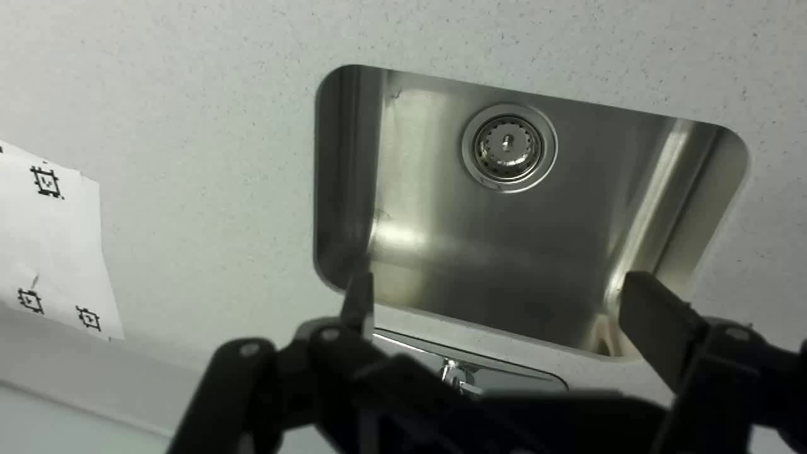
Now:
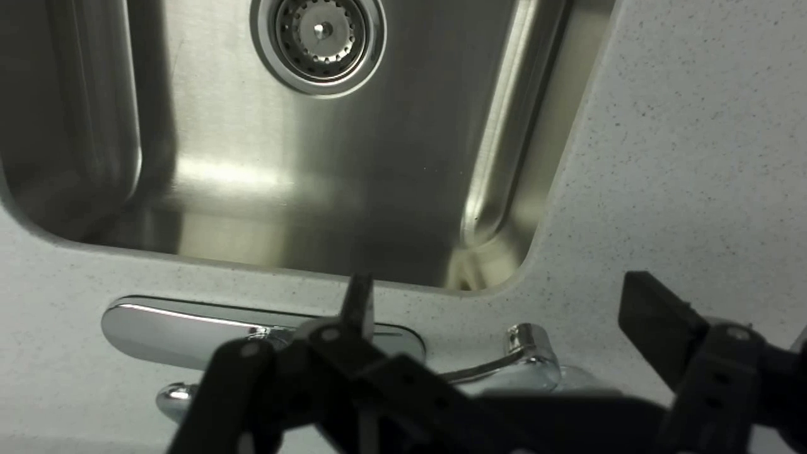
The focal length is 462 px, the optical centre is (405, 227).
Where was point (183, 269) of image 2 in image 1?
[409, 315]
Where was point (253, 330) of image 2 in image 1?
[446, 362]
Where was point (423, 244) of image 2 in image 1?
[571, 304]
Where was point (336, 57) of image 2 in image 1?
[515, 162]
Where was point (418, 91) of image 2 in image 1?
[579, 191]
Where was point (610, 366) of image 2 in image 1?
hidden
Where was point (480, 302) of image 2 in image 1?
[616, 366]
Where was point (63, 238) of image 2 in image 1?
[340, 288]
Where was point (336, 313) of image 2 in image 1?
[507, 357]
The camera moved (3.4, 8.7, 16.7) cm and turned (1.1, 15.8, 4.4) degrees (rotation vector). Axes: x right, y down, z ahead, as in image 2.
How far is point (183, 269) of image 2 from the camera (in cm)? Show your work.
Match in image 1: (409, 315)
Lens distortion: small
Corrected for the turn = (409, 315) rotated by (-1.1, -15.8, -4.4) degrees = (286, 332)
Parallax in x = 286 - 183 = 103 px
Pixels from centre = 286 - 405 = -119 px
Depth = (focal length × move right - pixels from centre × move ahead) / parallax = (462 × 3.4 - (-119) × 16.7) / 103 = (1570.8 - (-1987.3)) / 103 = 3558.1 / 103 = 34.5 cm
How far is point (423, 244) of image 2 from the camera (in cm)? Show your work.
Match in image 1: (571, 304)
Lens distortion: small
Corrected for the turn = (571, 304) rotated by (-1.1, -15.8, -4.4) degrees = (443, 301)
Parallax in y = 301 - 244 = 57 px
Pixels from centre = 301 - 227 = 74 px
Depth = (focal length × move down - pixels from centre × move ahead) / parallax = (462 × 8.7 - 74 × 16.7) / 57 = (4019.4 - 1235.8) / 57 = 2783.6 / 57 = 48.8 cm
